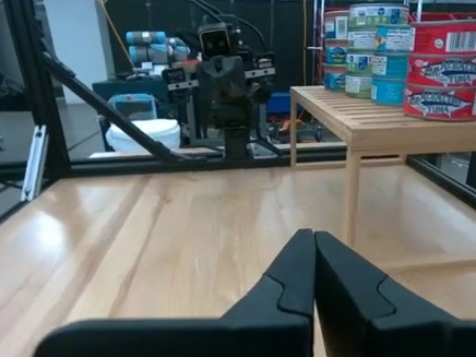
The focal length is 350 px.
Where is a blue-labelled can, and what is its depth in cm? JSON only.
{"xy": [387, 87], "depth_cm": 44.9}
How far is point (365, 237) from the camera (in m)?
0.48
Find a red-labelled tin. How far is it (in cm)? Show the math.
Pixel: (436, 71)
Edge pixels: (450, 86), (451, 56)
Apparent span = √((451 - 450)² + (86 - 56)²) = 30 px
True span ≈ 2.9 cm
Depth = focal length · true span / apparent span = 350 · 2.9 / 30 = 33.8 cm
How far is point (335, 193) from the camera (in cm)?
62.1
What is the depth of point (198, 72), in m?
0.54
